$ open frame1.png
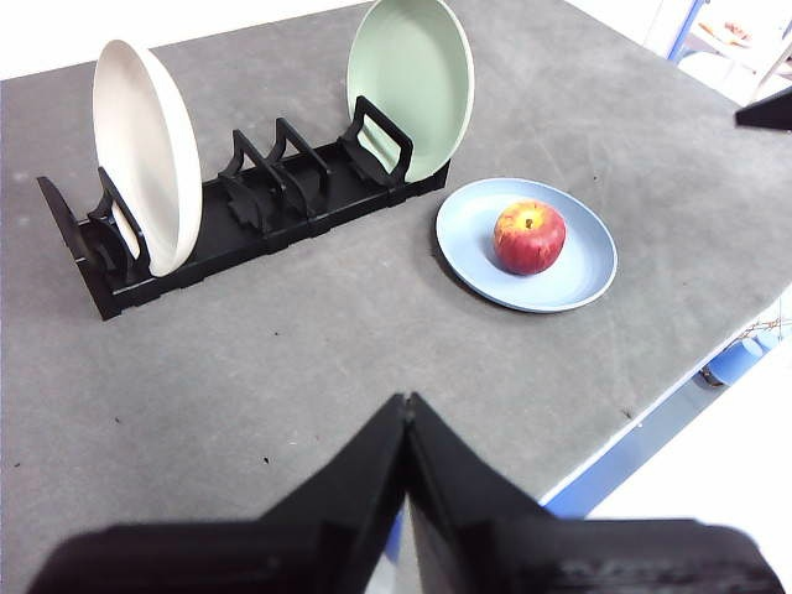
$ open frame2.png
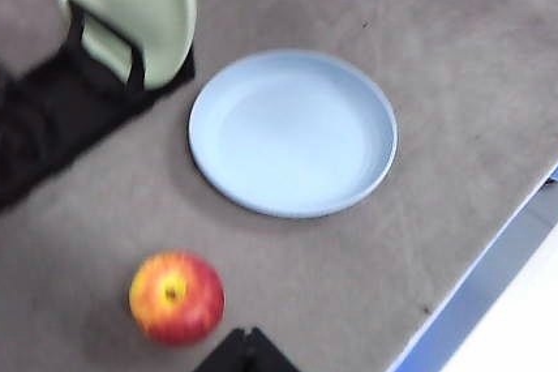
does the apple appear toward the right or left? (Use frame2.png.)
left
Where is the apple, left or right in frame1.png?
right
